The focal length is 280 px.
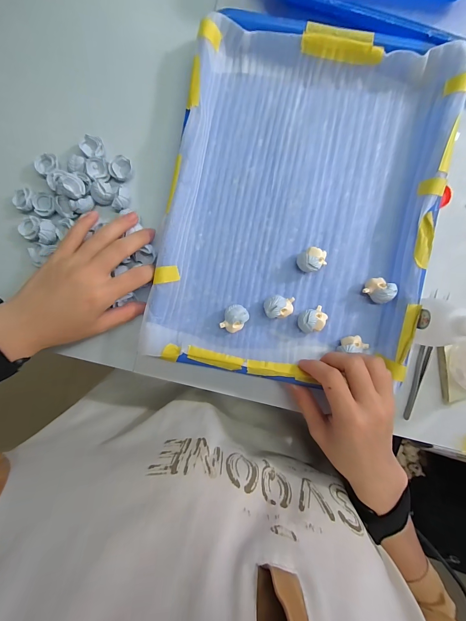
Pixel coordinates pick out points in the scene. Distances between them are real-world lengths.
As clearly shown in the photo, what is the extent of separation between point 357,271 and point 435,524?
0.485 m

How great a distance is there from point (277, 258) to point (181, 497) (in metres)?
0.224

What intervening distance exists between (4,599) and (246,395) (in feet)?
0.713

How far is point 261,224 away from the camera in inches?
11.31

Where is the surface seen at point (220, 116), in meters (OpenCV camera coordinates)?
(-0.012, -0.201, 0.287)

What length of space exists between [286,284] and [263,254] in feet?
0.131

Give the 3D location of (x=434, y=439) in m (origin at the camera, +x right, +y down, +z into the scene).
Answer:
(0.213, 0.136, 0.292)

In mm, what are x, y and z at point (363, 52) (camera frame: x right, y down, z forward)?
(123, -243, 262)

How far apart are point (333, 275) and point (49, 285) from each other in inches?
10.42

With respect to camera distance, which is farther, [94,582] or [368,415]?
[368,415]

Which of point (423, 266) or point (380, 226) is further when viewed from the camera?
point (380, 226)

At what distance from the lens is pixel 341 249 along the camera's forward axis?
28.5cm

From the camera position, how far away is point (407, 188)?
0.281 meters

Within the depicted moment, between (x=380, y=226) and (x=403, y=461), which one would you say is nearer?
(x=380, y=226)

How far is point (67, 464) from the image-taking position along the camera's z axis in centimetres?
24.6

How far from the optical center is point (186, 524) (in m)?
0.184

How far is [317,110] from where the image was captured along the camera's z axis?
28.5 cm

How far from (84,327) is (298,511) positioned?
0.239 m

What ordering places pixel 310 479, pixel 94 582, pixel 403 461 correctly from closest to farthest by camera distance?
pixel 94 582 → pixel 310 479 → pixel 403 461

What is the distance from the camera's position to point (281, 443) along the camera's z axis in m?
0.333

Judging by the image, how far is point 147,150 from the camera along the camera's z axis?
294mm

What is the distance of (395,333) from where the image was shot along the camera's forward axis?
0.268 m

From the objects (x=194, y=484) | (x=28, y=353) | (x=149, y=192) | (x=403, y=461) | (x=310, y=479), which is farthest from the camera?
(x=403, y=461)
